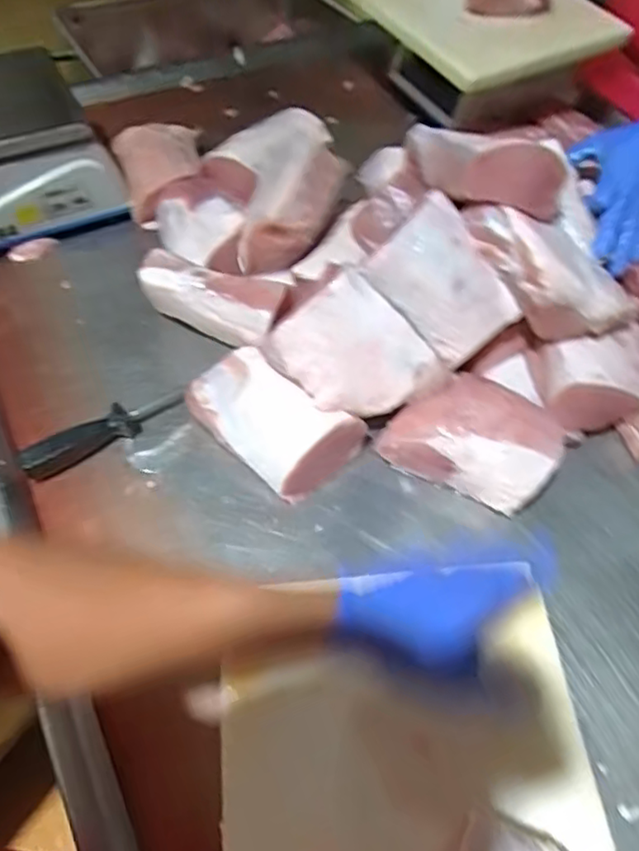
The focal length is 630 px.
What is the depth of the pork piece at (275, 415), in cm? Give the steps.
Opposite edges: (216, 363), (337, 473)
Real size: about 18.0 cm
Apparent size = sqrt((337 - 216)^2 + (473 - 363)^2) = 164 px
Depth = focal length * real size / apparent size = 630 * 18.0 / 164 = 69.1 cm
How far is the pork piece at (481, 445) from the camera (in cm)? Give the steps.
Opposite edges: (402, 409), (554, 474)
Real size: about 18.1 cm
Apparent size = sqrt((554 - 402)^2 + (474 - 409)^2) = 165 px
Depth = focal length * real size / apparent size = 630 * 18.1 / 165 = 69.1 cm
